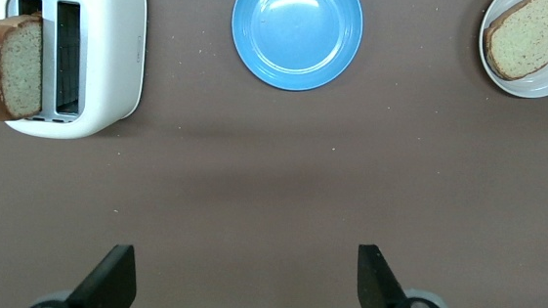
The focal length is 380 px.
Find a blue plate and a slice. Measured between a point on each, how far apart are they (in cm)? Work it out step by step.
Blue plate: pixel (298, 10), depth ~ 58.4 cm
Slice: pixel (11, 42), depth ~ 37.1 cm
Difference across the image ~ 31.1 cm
Depth difference = 58.4 - 37.1 = 21.3 cm
Total distance = sqrt(difference across the image**2 + depth difference**2) = sqrt(31.1**2 + 21.3**2) = 37.7 cm
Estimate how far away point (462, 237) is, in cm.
68.3
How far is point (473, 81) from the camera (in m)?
0.628
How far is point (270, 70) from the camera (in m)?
0.594
